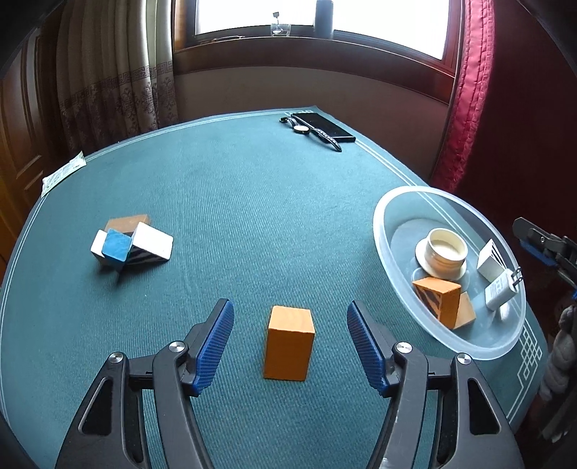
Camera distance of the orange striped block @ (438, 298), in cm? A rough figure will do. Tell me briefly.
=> The orange striped block @ (438, 298) sits 15 centimetres from the camera.
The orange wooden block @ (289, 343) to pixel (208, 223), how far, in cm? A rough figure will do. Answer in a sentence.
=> Pixel (208, 223) lies at a distance from the orange wooden block @ (289, 343) of about 16 centimetres.
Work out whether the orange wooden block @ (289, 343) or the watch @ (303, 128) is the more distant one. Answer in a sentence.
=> As for the orange wooden block @ (289, 343) and the watch @ (303, 128), the farther away is the watch.
